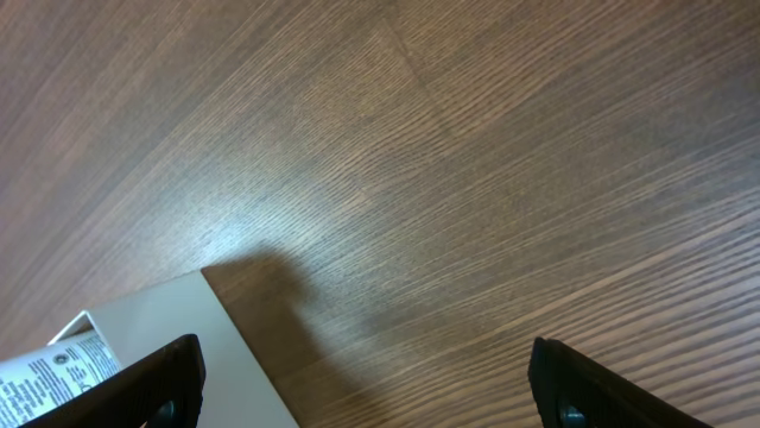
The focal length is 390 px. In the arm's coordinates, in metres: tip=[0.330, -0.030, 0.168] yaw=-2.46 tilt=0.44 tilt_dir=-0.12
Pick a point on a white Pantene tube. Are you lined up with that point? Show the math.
White Pantene tube: at (45, 376)
Going straight down, the gripper lands at: (459, 234)
Offset right in the image: about -0.239 m
Offset up in the image: about -0.085 m
Image right, in the arm's axes = (cos(yaw), sin(yaw)) = (cos(-2.46), sin(-2.46)) = (-0.777, -0.630)
Image up, in the arm's axes = (-sin(yaw), cos(yaw)) = (0.630, -0.777)
Move = offset right * image right + offset up * image up = -0.239 * (-0.777, -0.630) + (-0.085) * (0.630, -0.777) = (0.132, 0.217) m
Target = tip + move = (0.330, -0.030) + (0.132, 0.217) = (0.462, 0.187) m
Distance to move = sqrt(0.132^2 + 0.217^2) = 0.254 m
Lined up (within 0.02 m)? 0.254 >= 0.02, so no
